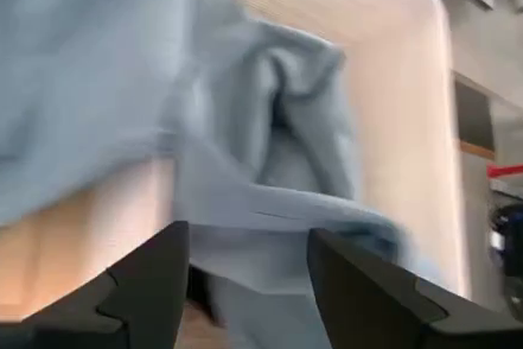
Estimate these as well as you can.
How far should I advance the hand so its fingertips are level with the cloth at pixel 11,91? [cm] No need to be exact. about 21 centimeters
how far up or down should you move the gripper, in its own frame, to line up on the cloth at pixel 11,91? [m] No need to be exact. 0.02 meters up
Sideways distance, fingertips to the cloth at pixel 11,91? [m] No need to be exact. 0.17 meters left
